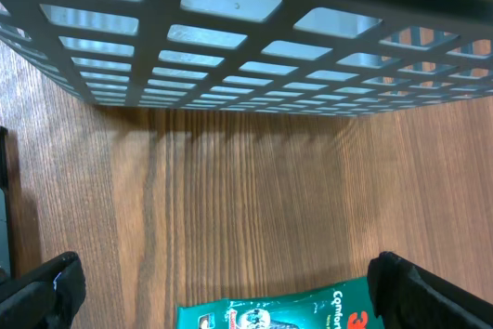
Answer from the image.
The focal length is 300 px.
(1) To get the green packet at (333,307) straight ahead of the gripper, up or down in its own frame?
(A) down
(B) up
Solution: A
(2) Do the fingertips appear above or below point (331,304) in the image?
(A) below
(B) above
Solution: B
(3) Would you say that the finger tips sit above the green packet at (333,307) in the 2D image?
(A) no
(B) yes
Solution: B
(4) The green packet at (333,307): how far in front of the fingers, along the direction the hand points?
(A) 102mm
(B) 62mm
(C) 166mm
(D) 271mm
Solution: C
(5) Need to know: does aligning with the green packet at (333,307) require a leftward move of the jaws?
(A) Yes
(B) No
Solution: B
